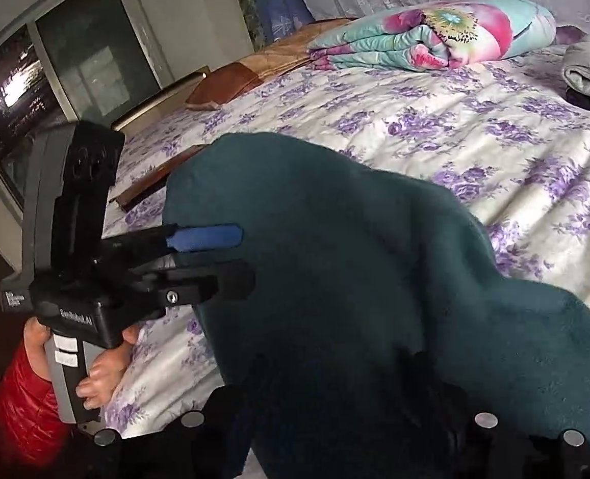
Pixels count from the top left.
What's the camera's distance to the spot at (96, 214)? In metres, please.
0.170
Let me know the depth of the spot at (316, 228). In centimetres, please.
19.6
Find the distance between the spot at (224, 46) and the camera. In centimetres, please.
151.5
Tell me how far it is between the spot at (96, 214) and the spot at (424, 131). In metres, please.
0.285
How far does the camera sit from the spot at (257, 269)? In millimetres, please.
189
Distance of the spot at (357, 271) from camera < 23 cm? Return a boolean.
True
